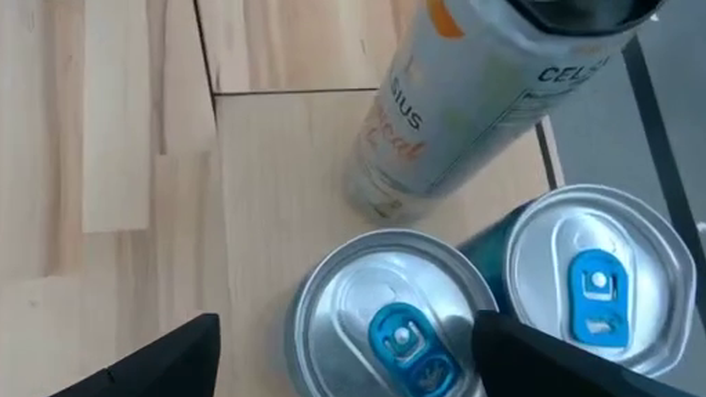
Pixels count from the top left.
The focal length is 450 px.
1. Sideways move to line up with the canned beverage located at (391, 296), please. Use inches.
right by 0.4
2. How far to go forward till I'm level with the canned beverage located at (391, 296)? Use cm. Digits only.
0.8
